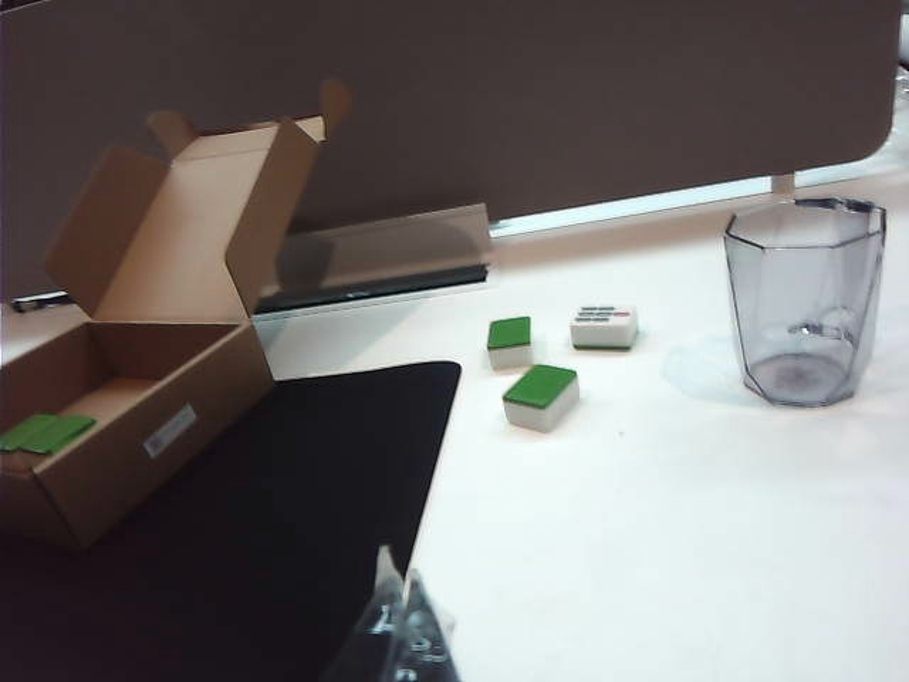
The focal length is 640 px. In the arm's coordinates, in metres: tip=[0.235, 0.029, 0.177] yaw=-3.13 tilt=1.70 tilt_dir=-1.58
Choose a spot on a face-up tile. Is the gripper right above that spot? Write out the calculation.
Face-up tile: pixel (604, 326)
Going straight down, the gripper lands: below the image
Offset right in the image ≈ 0.078 m
Offset up in the image ≈ 0.363 m
Image right, in the arm's axes = (cos(yaw), sin(yaw)) = (cos(-3.13), sin(-3.13)) = (-1.000, -0.012)
Image up, in the arm's axes = (-sin(yaw), cos(yaw)) = (0.012, -1.000)
Move = offset right * image right + offset up * image up = 0.078 * (-1.000, -0.012) + 0.363 * (0.012, -1.000) = (-0.074, -0.364) m
Target = tip + move = (0.235, 0.029) + (-0.074, -0.364) = (0.161, -0.335) m
Length of the move = sqrt((-0.074)^2 + (-0.364)^2) = 0.371 m
Lined up (within 0.02 m)? 0.371 >= 0.02, so no
